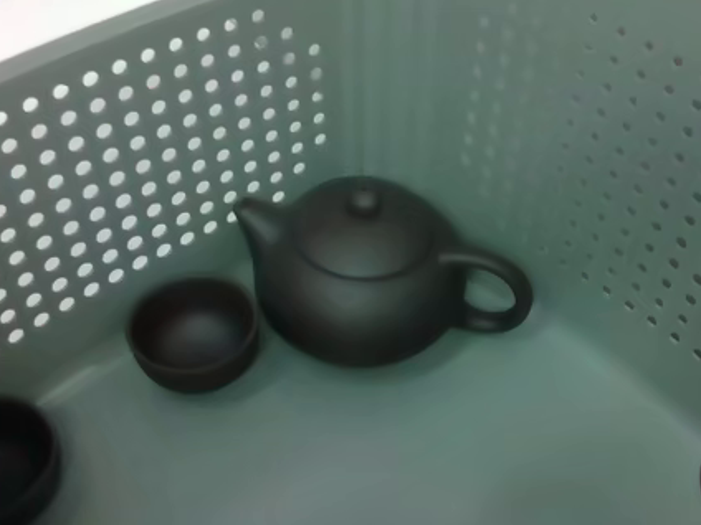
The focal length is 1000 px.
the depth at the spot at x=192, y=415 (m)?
0.384 metres
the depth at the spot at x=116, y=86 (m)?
0.334 metres
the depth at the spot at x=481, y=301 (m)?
0.419 metres
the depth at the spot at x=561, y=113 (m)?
0.344 metres
